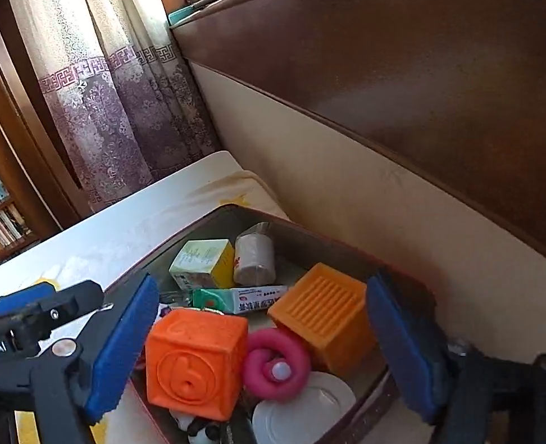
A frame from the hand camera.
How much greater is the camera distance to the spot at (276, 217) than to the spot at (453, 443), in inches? 10 inches
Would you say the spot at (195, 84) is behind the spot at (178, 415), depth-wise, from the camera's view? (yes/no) yes
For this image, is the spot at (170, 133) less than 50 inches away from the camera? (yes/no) yes
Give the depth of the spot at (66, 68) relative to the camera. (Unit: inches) 29 inches
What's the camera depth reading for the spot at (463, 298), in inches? 7 inches
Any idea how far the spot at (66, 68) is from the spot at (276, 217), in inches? 31 inches
